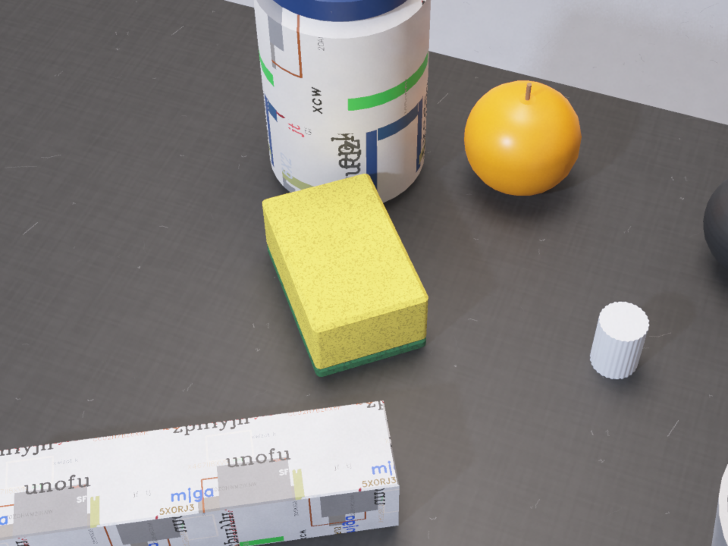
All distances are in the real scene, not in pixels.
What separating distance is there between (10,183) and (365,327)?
236 mm

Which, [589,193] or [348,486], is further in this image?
[589,193]

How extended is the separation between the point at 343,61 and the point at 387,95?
0.035m

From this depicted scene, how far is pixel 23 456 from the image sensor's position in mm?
515

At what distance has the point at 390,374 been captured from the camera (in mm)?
585

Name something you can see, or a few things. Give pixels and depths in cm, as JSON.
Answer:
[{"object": "sponge", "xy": [345, 274], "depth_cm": 57.3}]

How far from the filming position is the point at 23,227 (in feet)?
2.123

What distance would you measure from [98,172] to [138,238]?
56mm

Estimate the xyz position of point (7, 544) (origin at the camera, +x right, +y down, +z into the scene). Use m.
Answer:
(-0.148, 0.112, 0.496)

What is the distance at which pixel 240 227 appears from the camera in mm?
645

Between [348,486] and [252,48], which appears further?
[252,48]

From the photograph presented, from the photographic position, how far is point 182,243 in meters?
0.639

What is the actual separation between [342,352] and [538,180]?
0.470 feet

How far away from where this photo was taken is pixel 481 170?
635mm

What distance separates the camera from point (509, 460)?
0.554 metres

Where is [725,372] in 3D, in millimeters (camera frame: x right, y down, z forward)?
(176, 49, 583)

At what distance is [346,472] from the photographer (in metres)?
0.509

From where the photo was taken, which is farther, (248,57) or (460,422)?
(248,57)
